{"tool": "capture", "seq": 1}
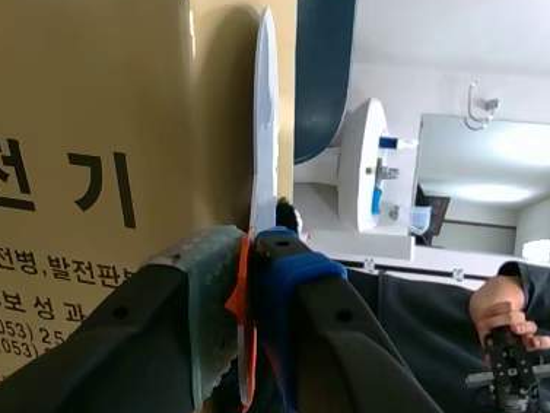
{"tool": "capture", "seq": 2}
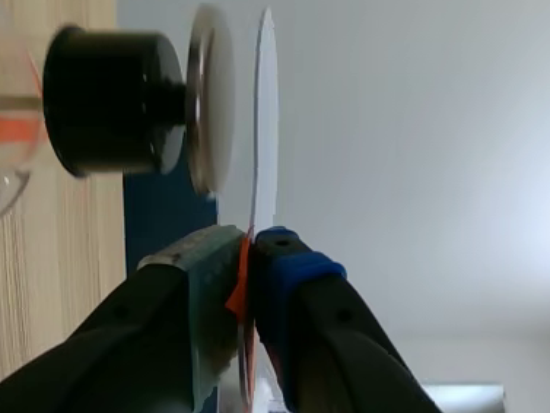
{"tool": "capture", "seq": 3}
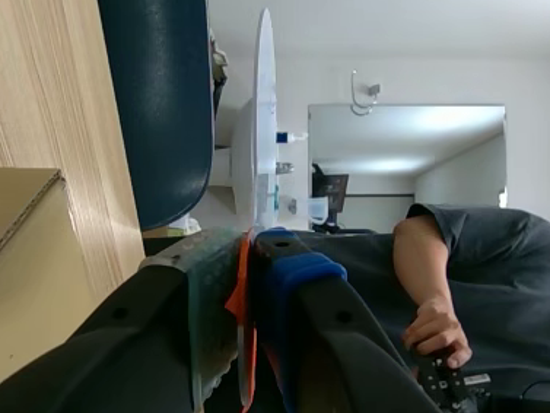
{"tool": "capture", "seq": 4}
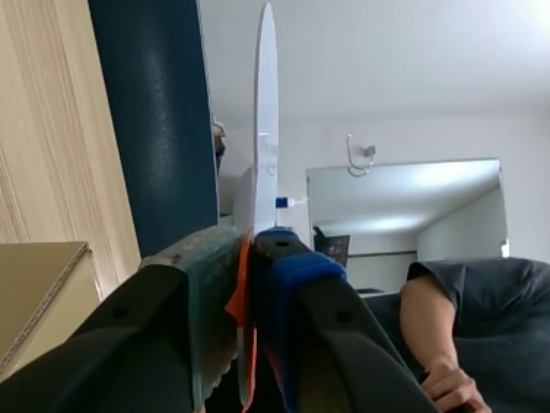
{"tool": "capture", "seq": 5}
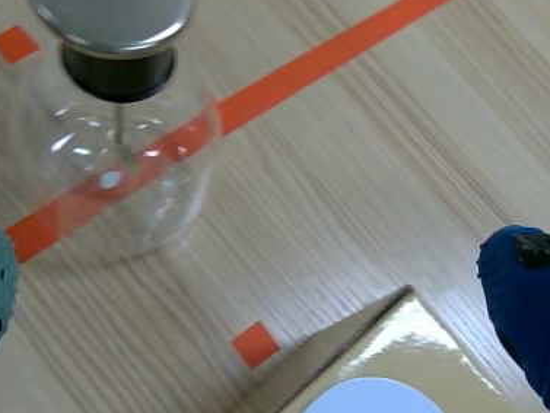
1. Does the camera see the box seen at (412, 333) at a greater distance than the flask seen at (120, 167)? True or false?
false
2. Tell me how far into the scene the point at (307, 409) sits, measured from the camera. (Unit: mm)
189 millimeters
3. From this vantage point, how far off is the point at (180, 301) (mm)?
301 millimeters
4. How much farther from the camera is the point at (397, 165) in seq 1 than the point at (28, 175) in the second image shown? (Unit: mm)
2397 millimeters
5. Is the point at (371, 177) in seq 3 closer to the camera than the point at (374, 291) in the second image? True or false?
false
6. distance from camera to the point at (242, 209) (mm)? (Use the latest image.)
329 millimeters
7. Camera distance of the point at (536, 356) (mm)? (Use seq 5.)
91 millimeters
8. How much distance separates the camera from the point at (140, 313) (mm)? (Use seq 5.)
294 millimeters
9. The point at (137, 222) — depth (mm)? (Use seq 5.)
311 millimeters
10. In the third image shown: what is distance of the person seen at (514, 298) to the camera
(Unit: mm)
1048 millimeters
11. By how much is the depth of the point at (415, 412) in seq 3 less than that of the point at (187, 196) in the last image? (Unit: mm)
258 millimeters
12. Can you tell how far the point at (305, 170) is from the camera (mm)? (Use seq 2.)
1656 millimeters
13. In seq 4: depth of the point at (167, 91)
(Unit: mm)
584 millimeters
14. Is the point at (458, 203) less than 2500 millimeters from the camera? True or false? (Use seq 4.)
false
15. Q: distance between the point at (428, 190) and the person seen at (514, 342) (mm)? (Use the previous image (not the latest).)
2089 millimeters
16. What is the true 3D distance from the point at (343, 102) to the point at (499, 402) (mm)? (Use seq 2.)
1950 millimeters
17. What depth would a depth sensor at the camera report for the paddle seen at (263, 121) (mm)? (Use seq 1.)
146 millimeters
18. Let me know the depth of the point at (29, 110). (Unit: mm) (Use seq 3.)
374 millimeters
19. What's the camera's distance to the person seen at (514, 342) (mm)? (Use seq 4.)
1012 millimeters
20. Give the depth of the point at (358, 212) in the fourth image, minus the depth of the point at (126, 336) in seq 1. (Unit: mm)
3215 millimeters
